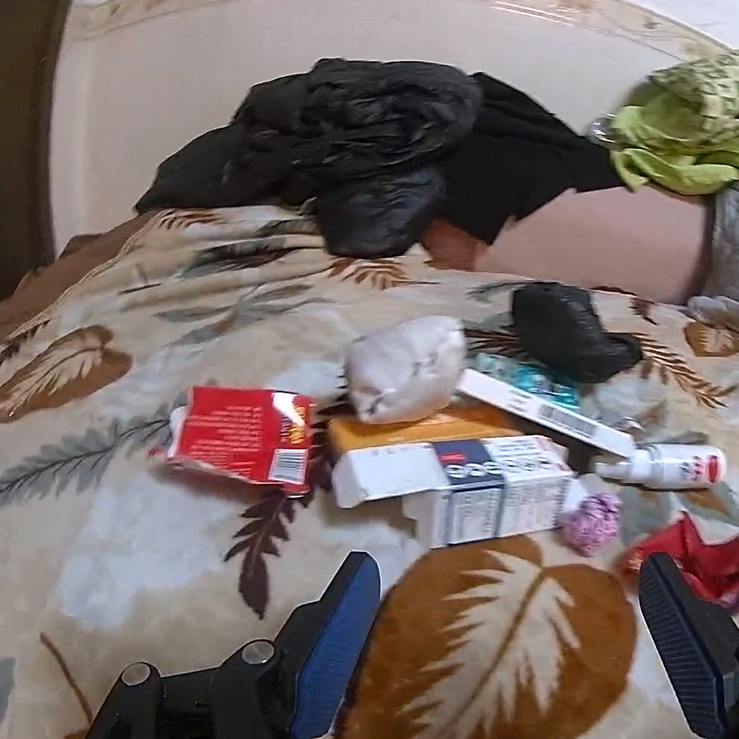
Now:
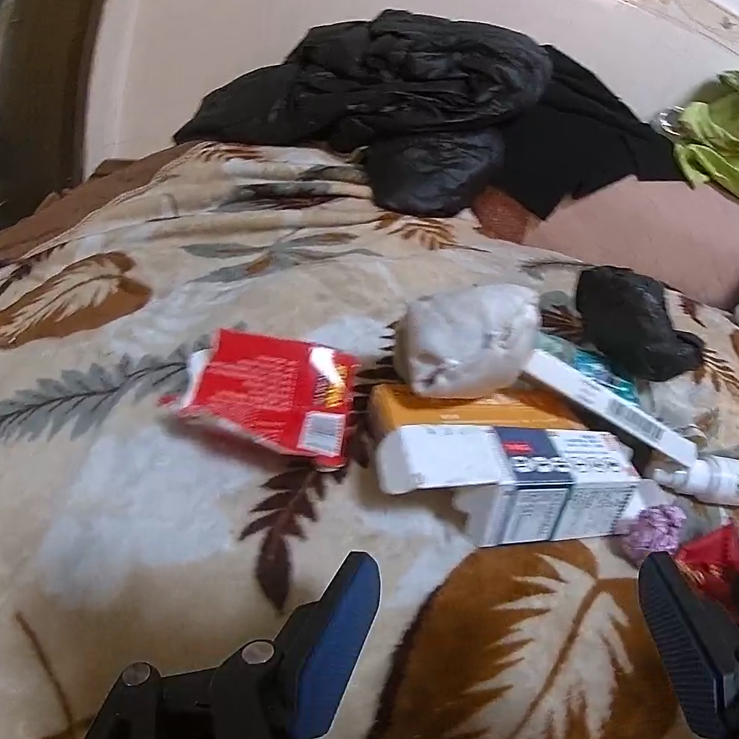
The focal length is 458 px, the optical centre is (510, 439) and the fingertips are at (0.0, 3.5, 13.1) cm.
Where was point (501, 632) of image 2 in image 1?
[451, 619]
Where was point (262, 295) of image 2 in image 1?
[227, 352]
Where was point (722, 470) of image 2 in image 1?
[664, 456]
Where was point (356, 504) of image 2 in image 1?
[322, 522]
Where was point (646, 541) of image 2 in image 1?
[584, 528]
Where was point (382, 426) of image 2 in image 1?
[336, 453]
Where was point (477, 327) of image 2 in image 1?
[406, 357]
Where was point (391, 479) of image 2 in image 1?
[343, 496]
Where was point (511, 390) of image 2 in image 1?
[451, 409]
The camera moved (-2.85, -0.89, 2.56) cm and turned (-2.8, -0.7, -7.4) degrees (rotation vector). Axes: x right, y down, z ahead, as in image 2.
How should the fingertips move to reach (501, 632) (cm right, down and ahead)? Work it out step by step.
In image 1: (451, 619)
Lens distortion: too large to triangulate
Estimated depth ≈ 16.2 cm
Right of the camera ≈ -0.4 cm
Down from the camera ≈ 7.3 cm
From the fingertips = (right, down, depth) - fingertips = (-0.4, 7.3, 16.2) - (0.0, 3.5, 13.1) = (-0.4, 3.8, 3.1) cm
Between the fingers? no
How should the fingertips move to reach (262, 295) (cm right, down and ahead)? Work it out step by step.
In image 1: (227, 352)
Lens distortion: too large to triangulate
Estimated depth ≈ 24.3 cm
Right of the camera ≈ -15.3 cm
Down from the camera ≈ -8.9 cm
From the fingertips = (right, down, depth) - fingertips = (-15.3, -8.9, 24.3) - (0.0, 3.5, 13.1) = (-15.3, -12.4, 11.2) cm
Between the fingers? no
